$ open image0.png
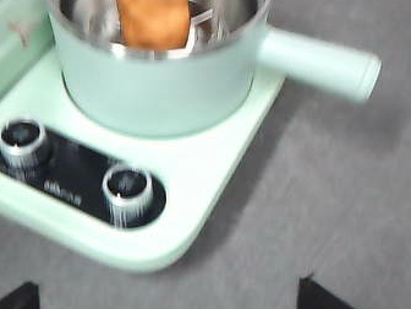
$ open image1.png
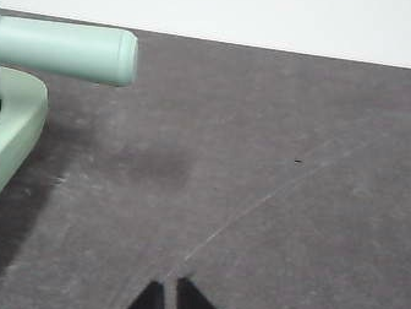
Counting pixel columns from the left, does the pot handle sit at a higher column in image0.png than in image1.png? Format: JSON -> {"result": "yes"}
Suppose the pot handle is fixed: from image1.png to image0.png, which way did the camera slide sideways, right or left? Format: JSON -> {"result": "left"}
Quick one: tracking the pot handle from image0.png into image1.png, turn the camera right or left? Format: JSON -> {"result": "left"}
